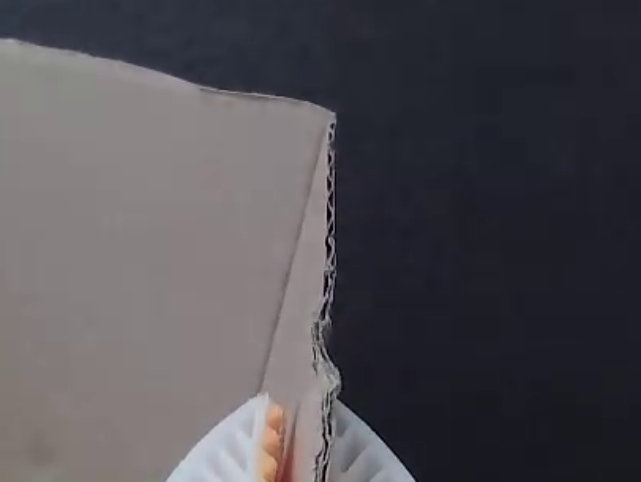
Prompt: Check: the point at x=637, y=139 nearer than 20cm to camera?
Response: No.

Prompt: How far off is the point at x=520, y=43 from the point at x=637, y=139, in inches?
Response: 2.6

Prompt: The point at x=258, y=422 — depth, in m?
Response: 0.150

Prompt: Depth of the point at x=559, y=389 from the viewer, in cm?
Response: 28.2

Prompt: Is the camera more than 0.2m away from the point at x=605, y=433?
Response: Yes.

